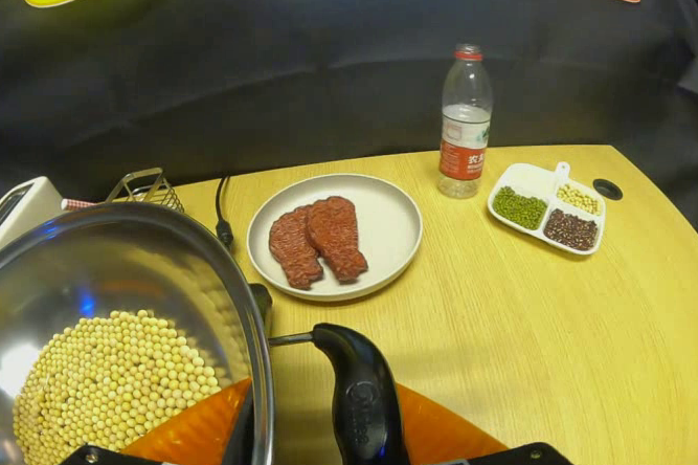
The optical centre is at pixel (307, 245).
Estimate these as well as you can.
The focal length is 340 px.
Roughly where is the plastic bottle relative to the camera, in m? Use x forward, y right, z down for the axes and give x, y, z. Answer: 0.323, 0.184, -0.195
